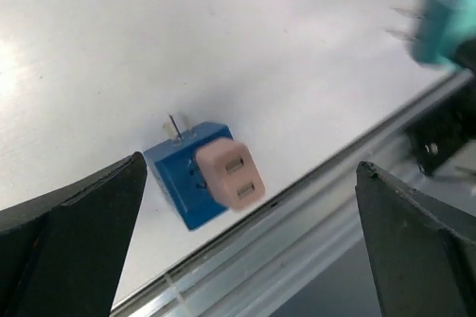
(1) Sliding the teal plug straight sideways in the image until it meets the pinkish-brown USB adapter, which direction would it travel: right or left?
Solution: left
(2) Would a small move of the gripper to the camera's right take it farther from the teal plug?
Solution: no
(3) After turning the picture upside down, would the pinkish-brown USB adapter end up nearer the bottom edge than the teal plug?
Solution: no
